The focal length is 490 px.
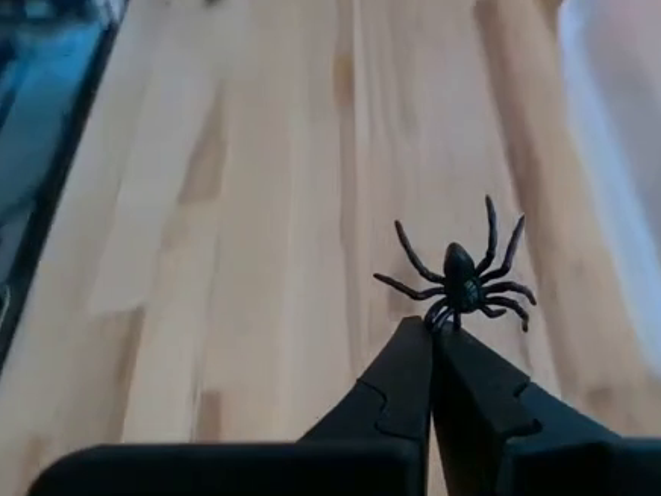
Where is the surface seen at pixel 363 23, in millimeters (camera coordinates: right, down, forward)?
(26, -170, 375)

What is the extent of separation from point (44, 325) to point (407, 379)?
31.5 centimetres

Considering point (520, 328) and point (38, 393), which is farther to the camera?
point (38, 393)

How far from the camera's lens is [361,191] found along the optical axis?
0.294 meters

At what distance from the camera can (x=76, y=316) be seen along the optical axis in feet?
1.050

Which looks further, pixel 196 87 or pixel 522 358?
pixel 196 87

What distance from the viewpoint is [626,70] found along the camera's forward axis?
27.0 centimetres

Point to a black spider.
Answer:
(463, 279)

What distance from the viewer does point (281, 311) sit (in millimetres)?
272

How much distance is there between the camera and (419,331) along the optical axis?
0.095m

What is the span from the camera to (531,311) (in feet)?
0.735

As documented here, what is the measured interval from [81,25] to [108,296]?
13.23 inches

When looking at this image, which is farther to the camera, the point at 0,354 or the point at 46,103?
the point at 46,103

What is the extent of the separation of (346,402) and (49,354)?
0.982 ft

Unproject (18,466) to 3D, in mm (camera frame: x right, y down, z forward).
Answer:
(-164, 116, 279)

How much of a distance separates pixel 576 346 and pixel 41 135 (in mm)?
436

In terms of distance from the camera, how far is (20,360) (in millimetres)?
318

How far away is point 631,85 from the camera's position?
0.265 metres
